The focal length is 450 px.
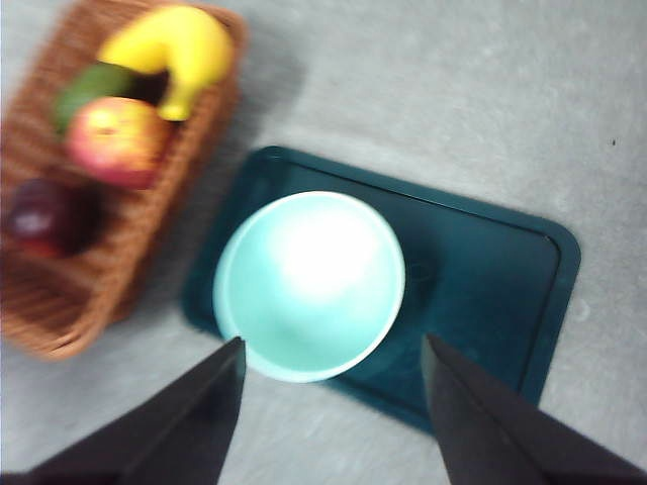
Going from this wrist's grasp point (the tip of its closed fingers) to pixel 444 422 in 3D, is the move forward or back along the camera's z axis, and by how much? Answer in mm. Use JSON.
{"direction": "back", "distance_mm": 21}

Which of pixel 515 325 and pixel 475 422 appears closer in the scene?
pixel 475 422

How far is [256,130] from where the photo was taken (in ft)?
1.321

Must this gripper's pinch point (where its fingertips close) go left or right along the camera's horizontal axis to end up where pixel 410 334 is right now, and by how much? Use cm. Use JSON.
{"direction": "right", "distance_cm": 5.5}

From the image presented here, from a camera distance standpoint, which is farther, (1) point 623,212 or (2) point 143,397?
(2) point 143,397

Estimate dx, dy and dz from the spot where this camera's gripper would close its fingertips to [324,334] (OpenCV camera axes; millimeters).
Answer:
(-6, 36, 196)

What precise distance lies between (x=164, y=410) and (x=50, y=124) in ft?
1.396

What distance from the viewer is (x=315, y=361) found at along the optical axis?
28.6cm

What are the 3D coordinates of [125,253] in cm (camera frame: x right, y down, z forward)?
(-14.5, 0.8, 32.2)

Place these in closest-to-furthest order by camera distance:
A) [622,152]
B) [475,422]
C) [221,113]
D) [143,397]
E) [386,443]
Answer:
[475,422] < [386,443] < [622,152] < [143,397] < [221,113]

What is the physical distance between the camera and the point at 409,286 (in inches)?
13.02

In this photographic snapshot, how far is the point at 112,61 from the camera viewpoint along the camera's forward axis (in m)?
0.390

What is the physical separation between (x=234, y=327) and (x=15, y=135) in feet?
0.917

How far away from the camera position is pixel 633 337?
0.292 meters

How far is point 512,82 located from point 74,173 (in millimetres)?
388

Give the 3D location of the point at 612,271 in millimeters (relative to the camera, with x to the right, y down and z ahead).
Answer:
(187, 20, 306)

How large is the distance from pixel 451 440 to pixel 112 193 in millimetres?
387

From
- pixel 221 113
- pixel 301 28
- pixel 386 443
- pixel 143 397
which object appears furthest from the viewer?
pixel 301 28

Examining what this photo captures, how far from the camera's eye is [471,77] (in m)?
0.370

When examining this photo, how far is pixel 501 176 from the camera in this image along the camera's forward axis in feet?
1.117

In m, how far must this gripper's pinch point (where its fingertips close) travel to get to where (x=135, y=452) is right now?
0.061

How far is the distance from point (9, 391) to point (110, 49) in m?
0.302

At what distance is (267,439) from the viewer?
1.063 feet

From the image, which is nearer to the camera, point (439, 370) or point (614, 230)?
point (439, 370)

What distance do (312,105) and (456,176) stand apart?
0.140 meters

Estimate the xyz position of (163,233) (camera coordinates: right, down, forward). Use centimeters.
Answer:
(-13.9, -0.6, 37.6)

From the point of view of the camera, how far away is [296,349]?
0.305 metres
